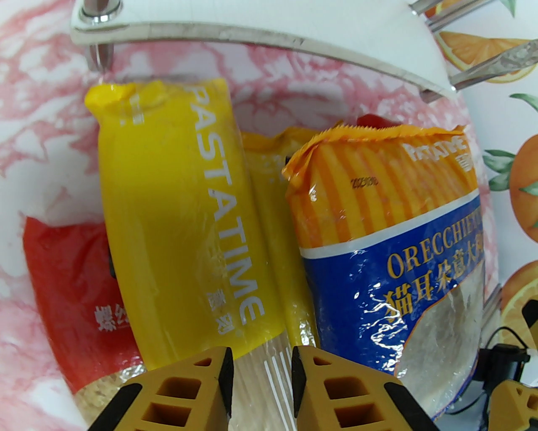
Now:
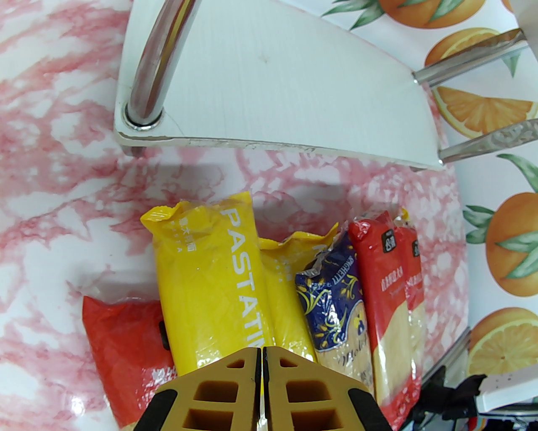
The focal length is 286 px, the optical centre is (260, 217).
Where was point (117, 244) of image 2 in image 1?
[75, 163]
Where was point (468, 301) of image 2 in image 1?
[497, 253]
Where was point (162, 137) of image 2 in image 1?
[119, 26]
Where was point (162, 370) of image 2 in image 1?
[108, 308]
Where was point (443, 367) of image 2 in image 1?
hidden
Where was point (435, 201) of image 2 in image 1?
hidden
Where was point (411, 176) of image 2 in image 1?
[424, 107]
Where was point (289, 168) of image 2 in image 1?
[282, 79]
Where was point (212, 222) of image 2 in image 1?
[169, 94]
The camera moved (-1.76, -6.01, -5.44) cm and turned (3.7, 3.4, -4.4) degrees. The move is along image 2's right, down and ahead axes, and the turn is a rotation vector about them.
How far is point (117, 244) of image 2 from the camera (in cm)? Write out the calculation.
Same point in image 1: (75, 163)
Lens distortion: too large to triangulate
Depth ≈ 21.1 cm
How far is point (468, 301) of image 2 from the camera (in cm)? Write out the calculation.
Same point in image 1: (497, 253)
Lens distortion: too large to triangulate
Depth ≈ 57.4 cm
